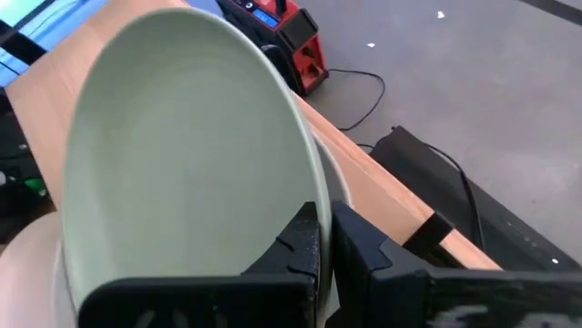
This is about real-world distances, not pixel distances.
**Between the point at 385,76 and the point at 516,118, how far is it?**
21.6 in.

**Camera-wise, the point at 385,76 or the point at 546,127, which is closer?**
The point at 546,127.

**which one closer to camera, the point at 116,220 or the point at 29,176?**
The point at 116,220.

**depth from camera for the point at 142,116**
6.7 in.

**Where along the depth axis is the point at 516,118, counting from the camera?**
45.0 in.

